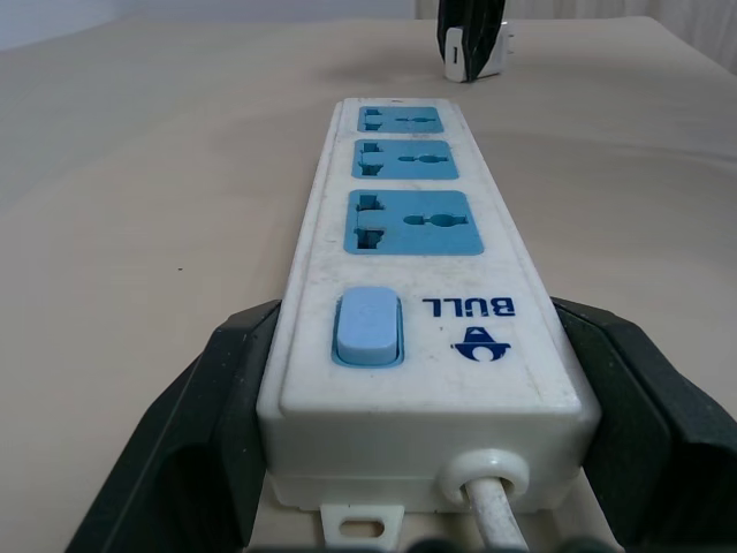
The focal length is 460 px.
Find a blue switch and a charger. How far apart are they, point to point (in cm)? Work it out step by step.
Blue switch: at (369, 327), depth ~ 8.0 cm
Charger: at (455, 55), depth ~ 33.7 cm
Offset in the image plane ~ 18.6 cm
Depth offset = 33.7 - 8.0 = 25.7 cm
Total distance = sqrt(offset in the image plane**2 + depth offset**2) = sqrt(18.6**2 + 25.7**2) = 31.7 cm
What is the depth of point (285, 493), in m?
0.085
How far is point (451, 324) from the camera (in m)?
0.086
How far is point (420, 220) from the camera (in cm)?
12.2
